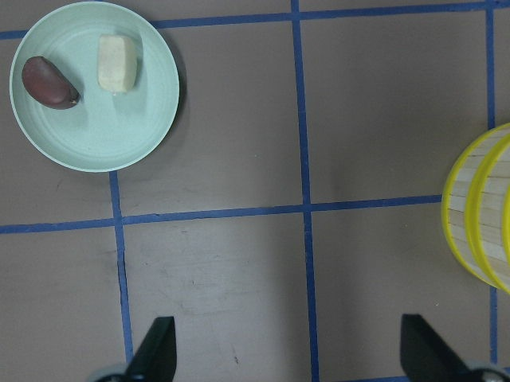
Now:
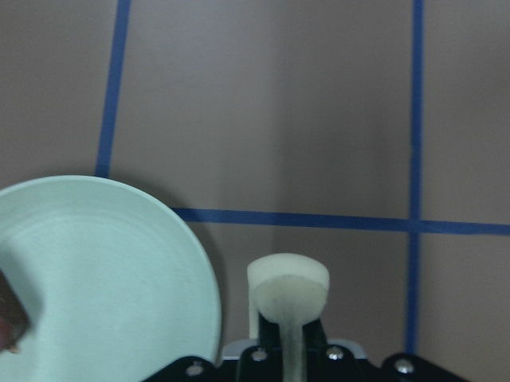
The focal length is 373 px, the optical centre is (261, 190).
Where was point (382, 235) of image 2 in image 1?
[280, 20]
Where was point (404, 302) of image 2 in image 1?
[298, 63]
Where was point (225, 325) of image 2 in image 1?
[185, 86]
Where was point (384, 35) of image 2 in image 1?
out of view
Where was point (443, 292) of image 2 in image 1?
[324, 54]
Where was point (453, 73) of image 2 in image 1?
out of view
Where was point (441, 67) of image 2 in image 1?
out of view
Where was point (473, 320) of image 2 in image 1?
[346, 71]
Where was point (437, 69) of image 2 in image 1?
out of view
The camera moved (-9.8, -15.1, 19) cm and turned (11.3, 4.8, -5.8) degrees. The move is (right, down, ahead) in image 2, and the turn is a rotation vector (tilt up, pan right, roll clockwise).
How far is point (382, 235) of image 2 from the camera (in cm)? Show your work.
In image 1: (280, 20)
Lens distortion: small
Corrected for the turn = (280, 20) rotated by (-11.3, -4.8, 5.8) degrees = (261, 104)
Shift in y = 104 - 235 = -131 px
Pixels from centre = 104 - 190 = -86 px
Depth = (focal length · move down - pixels from centre · move ahead) / shift = (373 · (-15.1) - (-86) · 19) / (-131) = (-5632.3 - (-1634)) / (-131) = -3998.3 / (-131) = 30.5 cm
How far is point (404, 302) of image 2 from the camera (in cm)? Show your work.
In image 1: (298, 63)
Lens distortion: small
Corrected for the turn = (298, 63) rotated by (-11.3, -4.8, 5.8) degrees = (274, 144)
Shift in y = 144 - 302 = -158 px
Pixels from centre = 144 - 190 = -46 px
Depth = (focal length · move down - pixels from centre · move ahead) / shift = (373 · (-15.1) - (-46) · 19) / (-158) = (-5632.3 - (-874)) / (-158) = -4758.3 / (-158) = 30.1 cm
